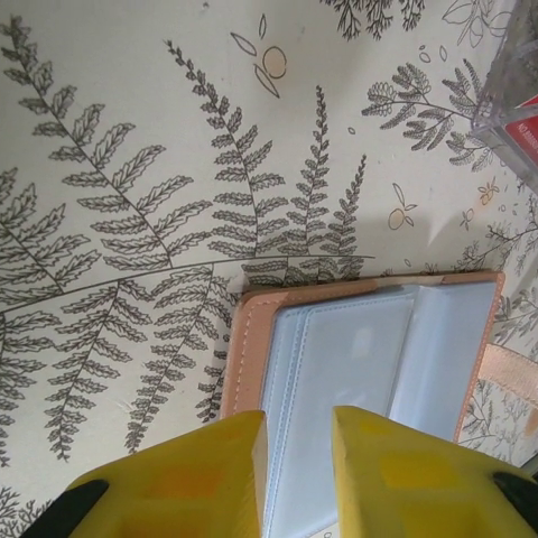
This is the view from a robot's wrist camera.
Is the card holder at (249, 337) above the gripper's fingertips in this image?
Yes

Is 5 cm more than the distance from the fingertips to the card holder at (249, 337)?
Yes

